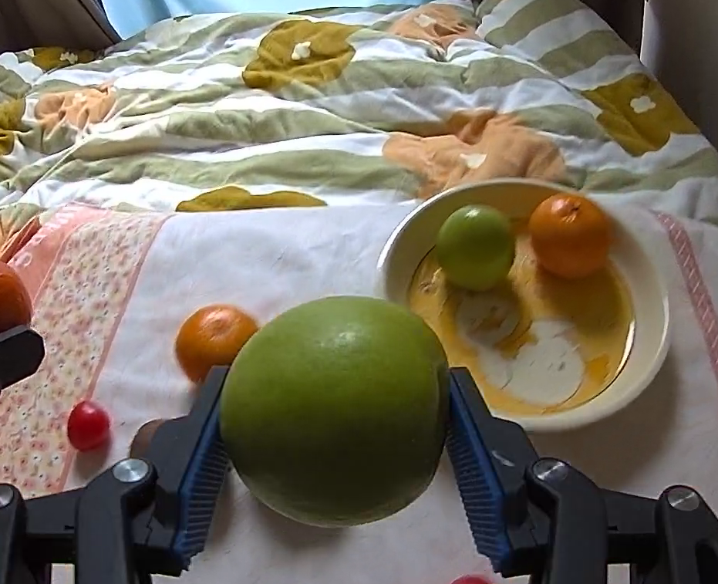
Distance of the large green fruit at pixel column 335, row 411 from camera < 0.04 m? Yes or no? no
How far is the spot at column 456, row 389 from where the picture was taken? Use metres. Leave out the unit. 0.103
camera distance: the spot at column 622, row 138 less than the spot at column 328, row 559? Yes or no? no
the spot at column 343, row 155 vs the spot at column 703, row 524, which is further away spot at column 343, row 155
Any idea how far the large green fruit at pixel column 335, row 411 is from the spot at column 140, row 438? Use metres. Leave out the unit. 0.212
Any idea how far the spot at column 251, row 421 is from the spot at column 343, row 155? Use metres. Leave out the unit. 0.653
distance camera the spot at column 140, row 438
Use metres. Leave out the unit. 0.245
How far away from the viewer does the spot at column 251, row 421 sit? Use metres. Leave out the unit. 0.088
